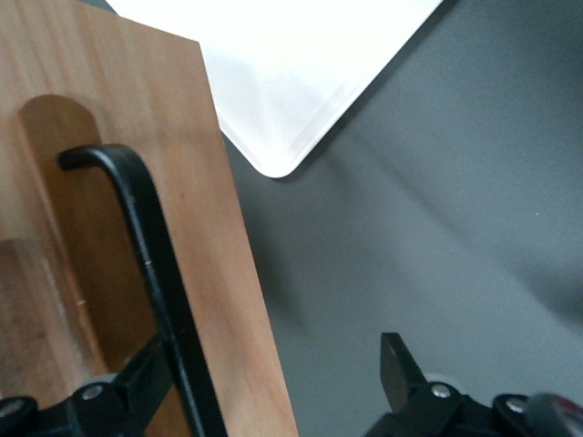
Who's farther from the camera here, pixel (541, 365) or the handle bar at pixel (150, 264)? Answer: pixel (541, 365)
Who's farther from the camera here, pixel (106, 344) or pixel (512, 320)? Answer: pixel (512, 320)
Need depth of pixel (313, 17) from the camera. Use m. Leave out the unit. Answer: 0.320
